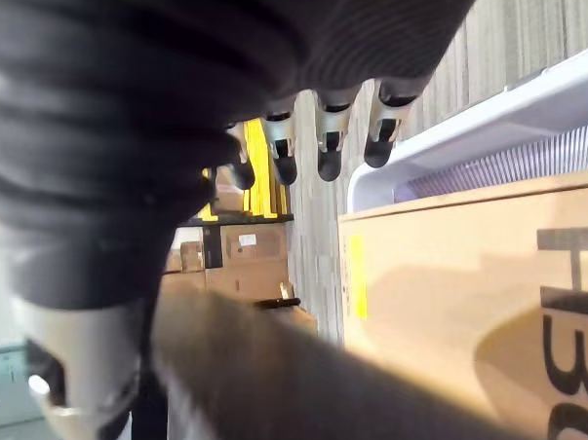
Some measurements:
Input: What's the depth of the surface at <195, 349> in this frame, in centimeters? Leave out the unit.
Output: 14.7
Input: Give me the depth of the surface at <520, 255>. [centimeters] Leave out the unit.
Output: 24.2
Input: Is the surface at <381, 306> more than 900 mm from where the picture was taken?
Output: no
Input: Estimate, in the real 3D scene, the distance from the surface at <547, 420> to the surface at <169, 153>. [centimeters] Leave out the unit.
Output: 28.9
